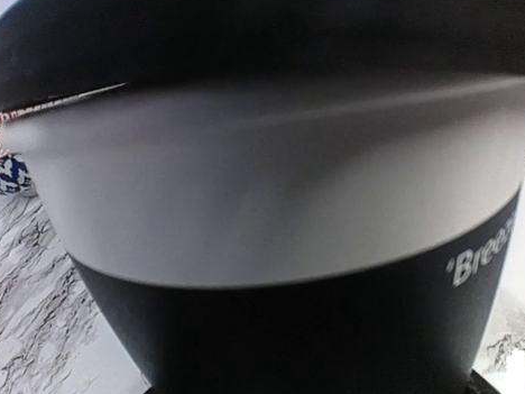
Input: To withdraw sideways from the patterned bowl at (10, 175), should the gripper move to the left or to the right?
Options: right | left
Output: right
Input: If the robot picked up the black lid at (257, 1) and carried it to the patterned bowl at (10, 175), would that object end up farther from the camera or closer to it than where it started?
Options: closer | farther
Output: farther
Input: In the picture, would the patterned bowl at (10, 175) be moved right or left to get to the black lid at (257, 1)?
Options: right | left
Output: right
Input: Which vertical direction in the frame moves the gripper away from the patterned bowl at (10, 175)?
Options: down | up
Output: down
